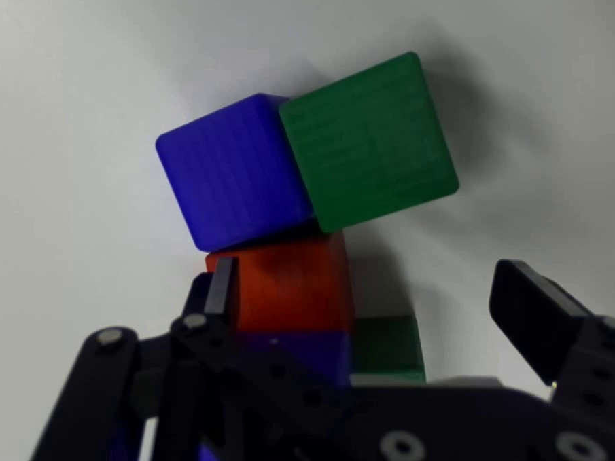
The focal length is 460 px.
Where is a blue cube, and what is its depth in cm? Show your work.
Position in the image: (236, 173)
Edges: (219, 110), (249, 244)
Span in pixels = √((249 − 219)² + (244 − 110)²) = 137 px
Actual span ≈ 5.2 cm
Distance from the camera = focal length × actual span / span in pixels = 460 × 5.2 / 137 = 17.5 cm
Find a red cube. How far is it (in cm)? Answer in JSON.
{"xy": [290, 288], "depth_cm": 17.8}
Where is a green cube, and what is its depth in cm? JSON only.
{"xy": [371, 142], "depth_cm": 16.0}
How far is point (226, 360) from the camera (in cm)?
9.9
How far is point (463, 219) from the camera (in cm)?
20.7
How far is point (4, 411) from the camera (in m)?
0.297
